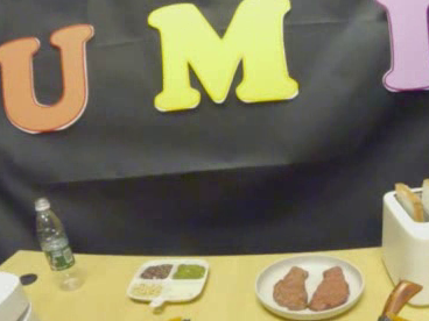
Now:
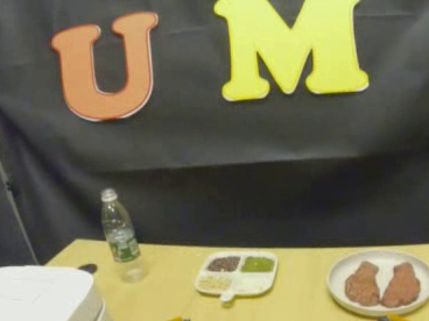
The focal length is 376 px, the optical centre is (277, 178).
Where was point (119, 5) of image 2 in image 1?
[58, 17]
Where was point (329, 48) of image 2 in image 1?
[259, 57]
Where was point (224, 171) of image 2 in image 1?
[156, 180]
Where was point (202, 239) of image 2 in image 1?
[135, 248]
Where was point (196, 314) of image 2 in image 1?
[127, 320]
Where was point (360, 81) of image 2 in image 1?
[290, 89]
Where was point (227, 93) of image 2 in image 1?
[159, 104]
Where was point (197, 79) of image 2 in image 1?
[130, 90]
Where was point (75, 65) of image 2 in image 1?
[15, 77]
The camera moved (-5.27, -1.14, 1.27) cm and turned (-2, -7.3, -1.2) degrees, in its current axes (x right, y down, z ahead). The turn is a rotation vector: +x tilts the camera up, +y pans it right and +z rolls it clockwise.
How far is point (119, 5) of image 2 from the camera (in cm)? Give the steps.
Match in image 1: (58, 17)
Lens distortion: too large to triangulate
Estimated depth ≈ 81.3 cm
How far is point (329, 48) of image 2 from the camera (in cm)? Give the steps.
Match in image 1: (259, 57)
Lens distortion: too large to triangulate
Estimated depth ≈ 82.7 cm
